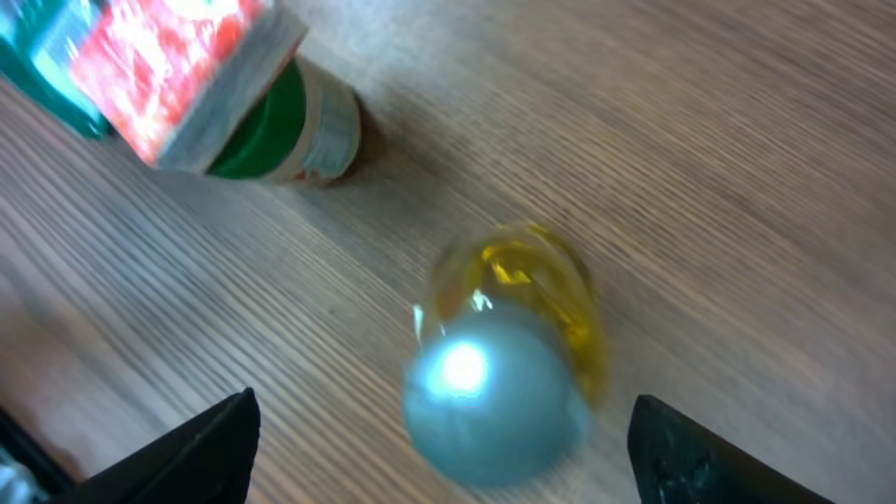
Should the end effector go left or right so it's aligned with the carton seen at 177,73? Left.
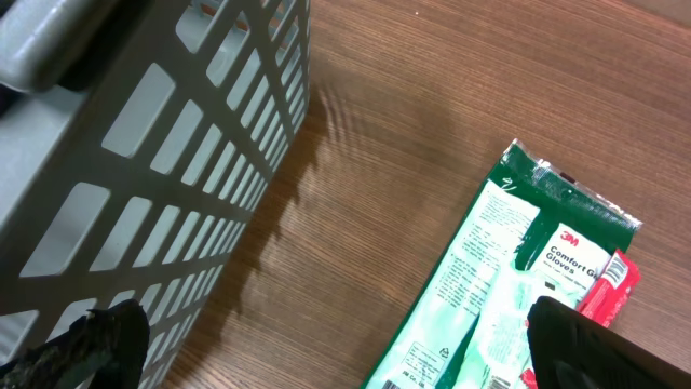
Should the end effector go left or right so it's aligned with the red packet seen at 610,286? Right.
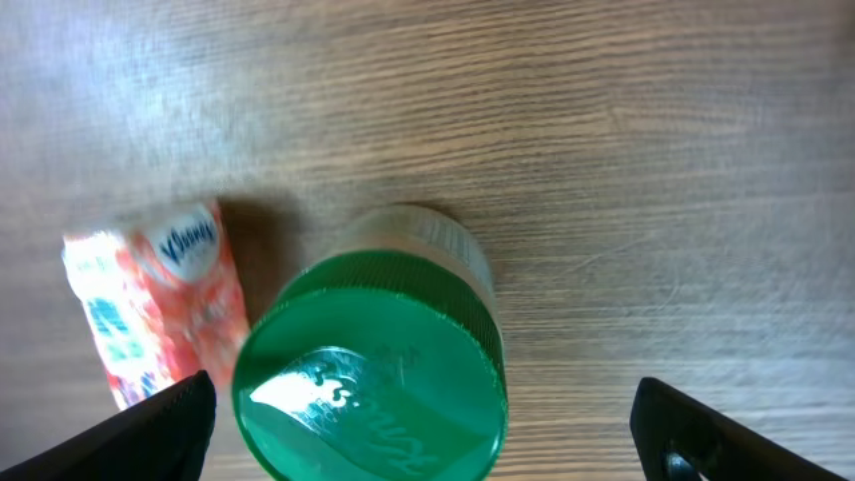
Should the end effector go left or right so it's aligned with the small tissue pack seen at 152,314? Left.
